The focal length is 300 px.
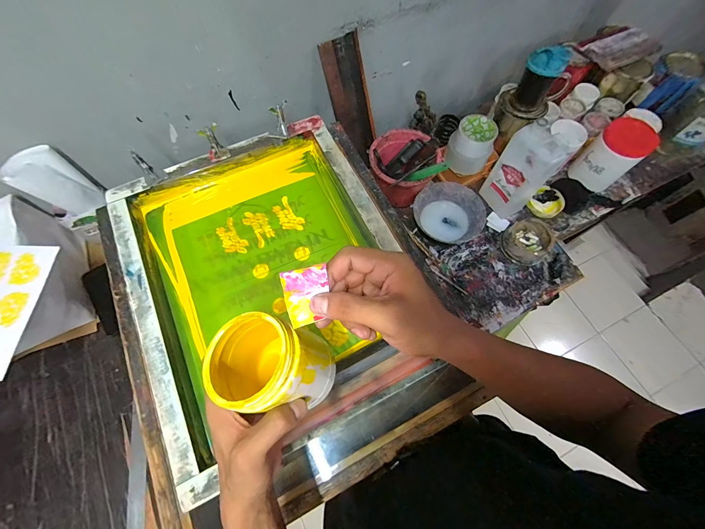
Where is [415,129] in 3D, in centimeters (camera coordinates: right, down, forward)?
(14.5, -31.2, 68.7)

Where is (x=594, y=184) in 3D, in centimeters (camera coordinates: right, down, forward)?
(59.4, -19.6, 73.0)

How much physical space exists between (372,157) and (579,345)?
1517 mm

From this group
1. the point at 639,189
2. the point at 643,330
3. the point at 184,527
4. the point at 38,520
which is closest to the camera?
the point at 184,527

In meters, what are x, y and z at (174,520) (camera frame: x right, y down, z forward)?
(-0.233, 0.336, 0.391)

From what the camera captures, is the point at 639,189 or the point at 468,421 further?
the point at 639,189

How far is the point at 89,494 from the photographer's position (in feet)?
1.724

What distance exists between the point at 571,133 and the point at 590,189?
15.8 cm

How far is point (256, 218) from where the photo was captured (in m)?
0.548

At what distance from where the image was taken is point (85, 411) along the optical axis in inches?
22.70

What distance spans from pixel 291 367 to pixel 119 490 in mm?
559

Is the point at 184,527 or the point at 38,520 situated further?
the point at 38,520

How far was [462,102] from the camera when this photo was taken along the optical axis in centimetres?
91.8

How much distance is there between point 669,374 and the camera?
1352 millimetres

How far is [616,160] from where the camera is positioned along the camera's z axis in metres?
0.650

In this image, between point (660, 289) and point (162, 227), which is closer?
point (162, 227)

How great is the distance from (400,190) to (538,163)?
10.63 inches

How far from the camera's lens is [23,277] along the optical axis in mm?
505

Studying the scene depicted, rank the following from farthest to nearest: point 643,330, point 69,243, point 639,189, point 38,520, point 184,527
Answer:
point 643,330, point 639,189, point 69,243, point 38,520, point 184,527

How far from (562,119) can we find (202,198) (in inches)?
32.60

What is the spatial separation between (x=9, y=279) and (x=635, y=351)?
84.49 inches

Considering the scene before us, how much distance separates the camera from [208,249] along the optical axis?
0.524 m

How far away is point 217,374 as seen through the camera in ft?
0.867
